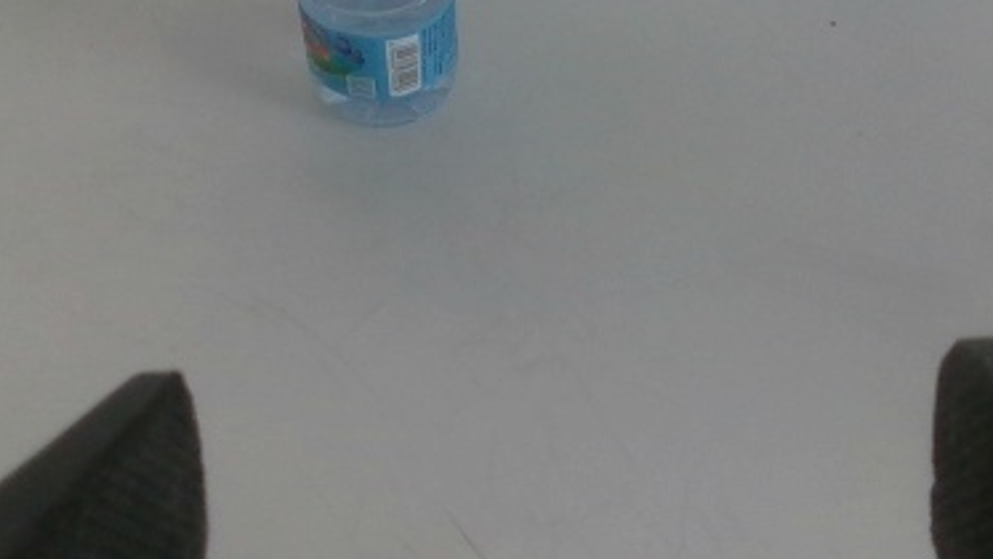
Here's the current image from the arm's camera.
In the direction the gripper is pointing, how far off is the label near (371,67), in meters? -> 0.363 meters
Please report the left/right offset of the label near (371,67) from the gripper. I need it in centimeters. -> Left by 7.2 centimeters
